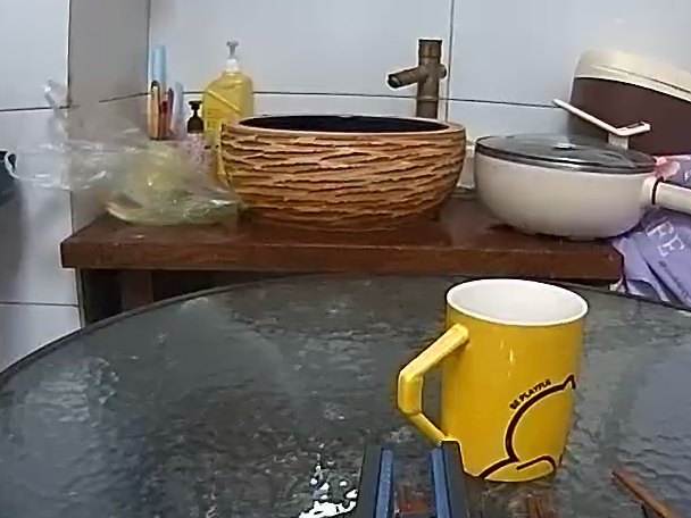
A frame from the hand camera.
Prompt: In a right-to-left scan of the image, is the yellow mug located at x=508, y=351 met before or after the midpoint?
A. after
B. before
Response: B.

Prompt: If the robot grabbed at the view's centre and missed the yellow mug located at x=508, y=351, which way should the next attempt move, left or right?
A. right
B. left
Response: A.

